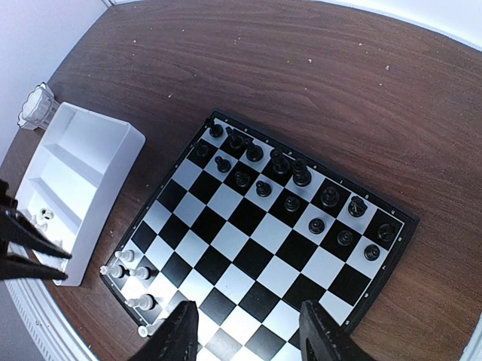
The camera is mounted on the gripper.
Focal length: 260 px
Query: Please report the left/right offset of the pawn at x=223, y=163 from the gripper.
A: right: 3 cm
B: left: 3 cm
Result: B
Query: Does the TCP fall short of the white chessman at x=144, y=302 after 20 cm along its heading?
A: No
B: Yes
Result: A
Query: The black chessmen at x=302, y=176 — left of the gripper or not?
A: No
B: Yes
Result: A
Query: How far apart are the jaw tips and the chessboard at x=251, y=229?
A: 11 cm
B: 17 cm
Result: B
Query: How far forward must the end effector still travel before its fingertips draw level with the black chessmen at x=302, y=176?
A: 10 cm
B: 17 cm
Result: B
Query: Distance from the jaw tips to the pawn at x=223, y=163 along the approach axis?
A: 13 cm
B: 21 cm
C: 34 cm
Result: B
Query: Tell me which way, left or right, the TCP should go for the white chessman at x=144, y=302.
A: right
B: left
Result: B
